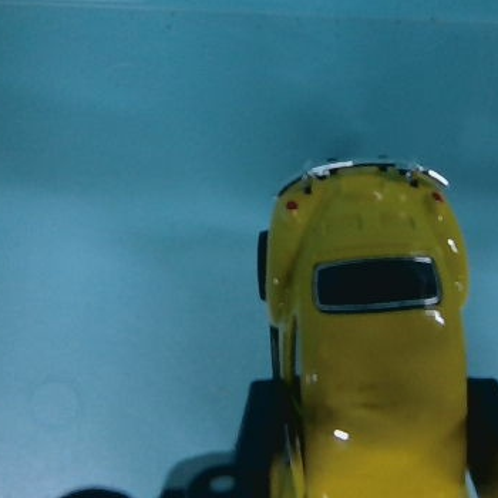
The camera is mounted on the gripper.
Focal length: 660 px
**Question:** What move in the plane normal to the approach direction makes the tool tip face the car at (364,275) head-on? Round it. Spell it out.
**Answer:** Left by zero centimetres; up by four centimetres.

